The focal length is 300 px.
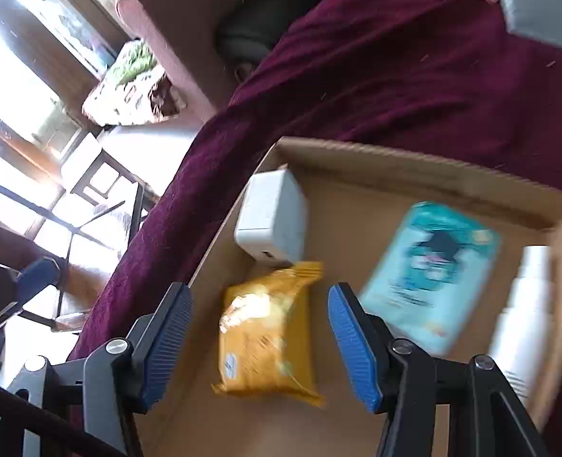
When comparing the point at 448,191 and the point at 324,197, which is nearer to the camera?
the point at 448,191

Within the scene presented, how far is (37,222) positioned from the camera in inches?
80.62

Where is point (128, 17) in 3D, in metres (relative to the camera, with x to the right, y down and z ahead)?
(-0.578, -0.821, 0.818)

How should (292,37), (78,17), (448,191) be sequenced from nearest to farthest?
1. (448,191)
2. (292,37)
3. (78,17)

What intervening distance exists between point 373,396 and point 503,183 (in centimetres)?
13.0

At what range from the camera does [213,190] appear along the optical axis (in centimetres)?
24.3

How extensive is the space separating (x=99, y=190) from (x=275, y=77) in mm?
1329

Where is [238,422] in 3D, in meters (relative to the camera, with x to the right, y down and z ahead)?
(-0.023, 0.120, 0.152)

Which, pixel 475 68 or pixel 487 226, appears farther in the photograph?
pixel 475 68

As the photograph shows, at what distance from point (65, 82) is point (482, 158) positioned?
10.075 ft

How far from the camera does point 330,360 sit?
152mm

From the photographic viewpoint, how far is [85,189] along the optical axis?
1205mm

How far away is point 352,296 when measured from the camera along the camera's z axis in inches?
4.00

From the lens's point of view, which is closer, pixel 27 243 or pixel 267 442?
pixel 267 442

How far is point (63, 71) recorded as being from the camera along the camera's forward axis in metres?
1.880

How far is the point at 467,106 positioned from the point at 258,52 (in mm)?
1024

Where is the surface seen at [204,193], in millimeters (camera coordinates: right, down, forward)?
(-64, -30, 243)

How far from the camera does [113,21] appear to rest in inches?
80.25

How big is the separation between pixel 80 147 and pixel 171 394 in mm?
1505

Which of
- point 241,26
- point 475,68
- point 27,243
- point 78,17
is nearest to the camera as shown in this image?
point 475,68

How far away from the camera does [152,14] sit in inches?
30.95

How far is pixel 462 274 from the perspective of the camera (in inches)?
5.01

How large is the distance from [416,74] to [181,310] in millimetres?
262
